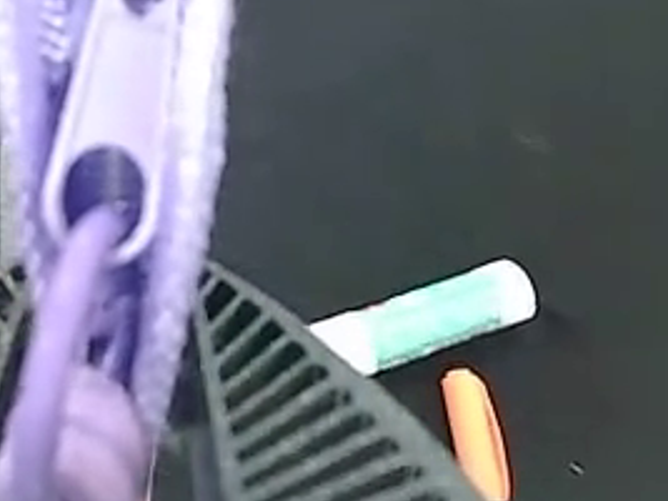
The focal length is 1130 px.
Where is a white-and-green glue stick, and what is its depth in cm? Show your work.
Location: (394, 331)
Endpoints: (415, 289), (436, 349)
Size in pixels = √((436 - 415)² + (349 - 289)²) = 64 px
Real size ≈ 1.9 cm
Depth = focal length × real size / size in pixels = 1130 × 1.9 / 64 = 33.5 cm
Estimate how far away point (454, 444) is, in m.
0.36
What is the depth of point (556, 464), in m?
0.36
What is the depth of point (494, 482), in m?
0.35
